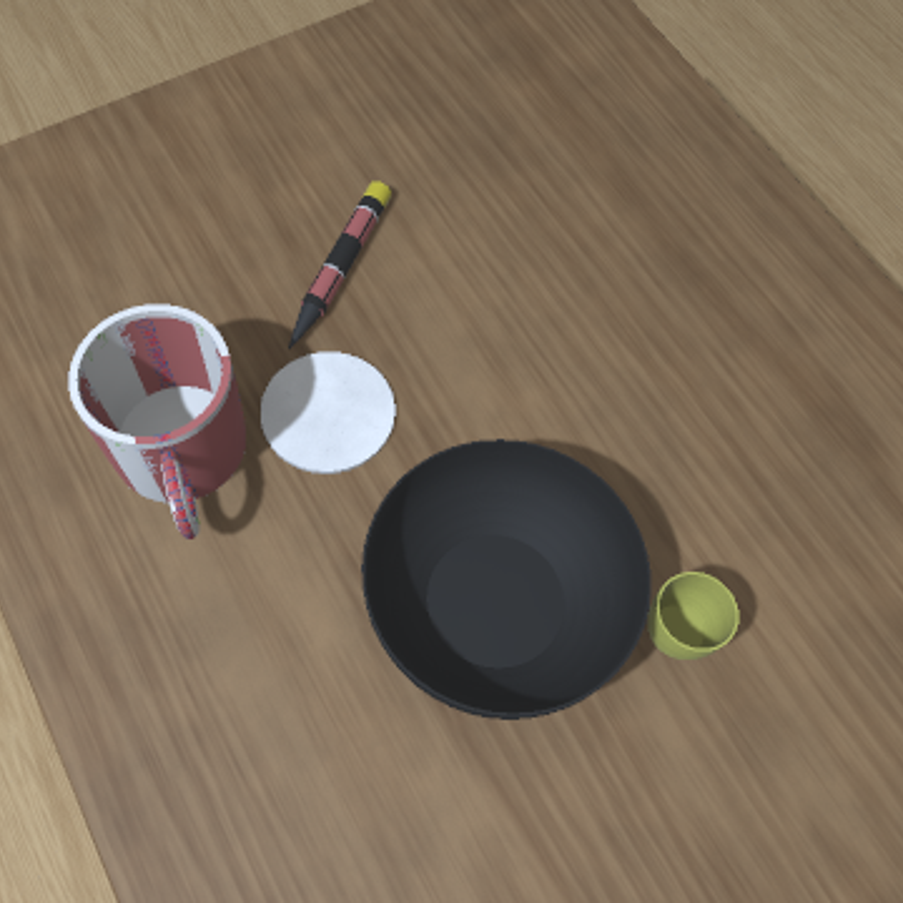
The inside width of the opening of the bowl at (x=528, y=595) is 15.8 cm.
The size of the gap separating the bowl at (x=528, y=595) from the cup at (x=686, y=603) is 0.8 cm.
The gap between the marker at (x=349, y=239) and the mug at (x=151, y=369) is 5.1 cm.
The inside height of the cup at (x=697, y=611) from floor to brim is 4.2 cm.
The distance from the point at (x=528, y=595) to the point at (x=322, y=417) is 17.7 cm.
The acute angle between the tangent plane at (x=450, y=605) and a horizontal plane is 0 deg.
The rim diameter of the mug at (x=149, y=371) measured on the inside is 8.3 cm.
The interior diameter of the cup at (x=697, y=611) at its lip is 4.3 cm.
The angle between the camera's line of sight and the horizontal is 65 deg.
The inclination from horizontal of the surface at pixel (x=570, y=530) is 44 deg.
